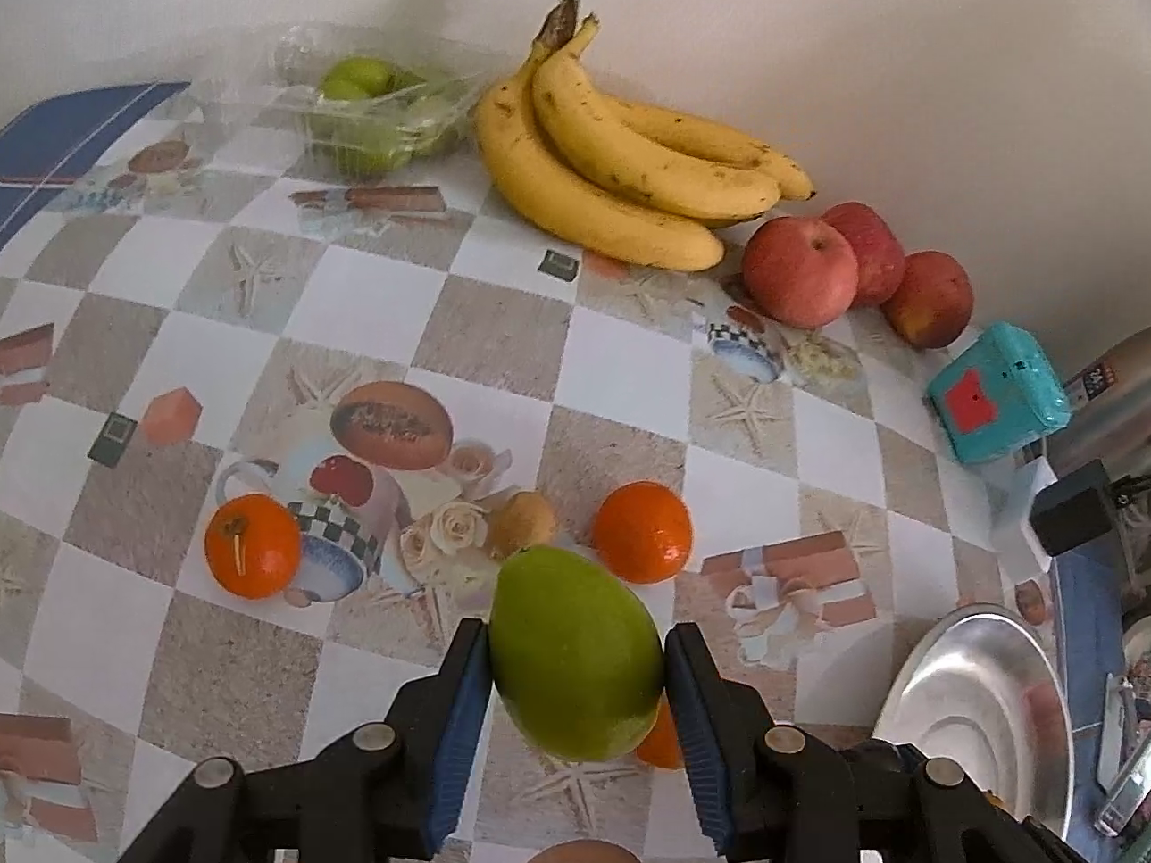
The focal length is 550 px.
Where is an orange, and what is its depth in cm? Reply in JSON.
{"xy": [644, 524], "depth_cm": 20.0}
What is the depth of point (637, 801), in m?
0.19
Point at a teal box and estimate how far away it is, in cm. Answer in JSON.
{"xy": [996, 399], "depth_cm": 28.5}
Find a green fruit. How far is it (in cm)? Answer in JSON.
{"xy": [574, 649], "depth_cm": 10.5}
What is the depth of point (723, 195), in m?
0.27
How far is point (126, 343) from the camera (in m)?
0.20
